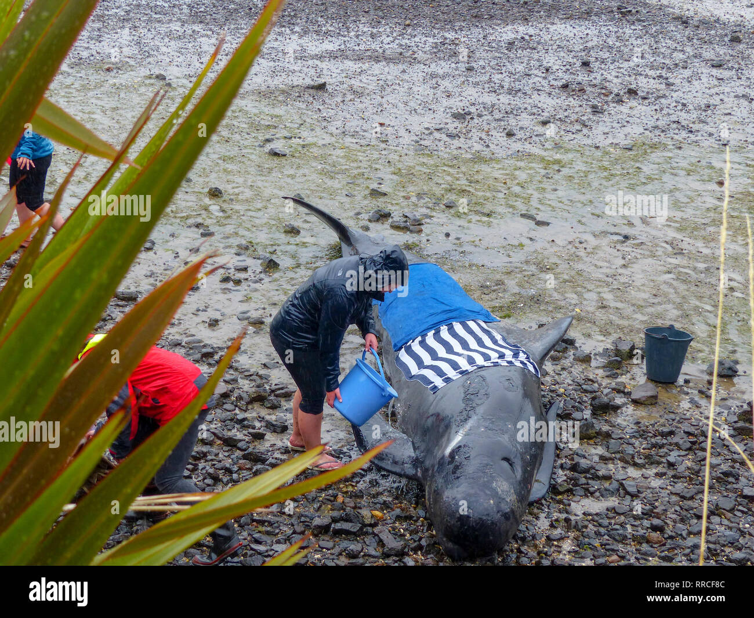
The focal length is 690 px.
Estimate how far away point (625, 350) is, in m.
6.621
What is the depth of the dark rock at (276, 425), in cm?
552.0
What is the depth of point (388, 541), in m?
4.414
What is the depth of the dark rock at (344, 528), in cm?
451.2
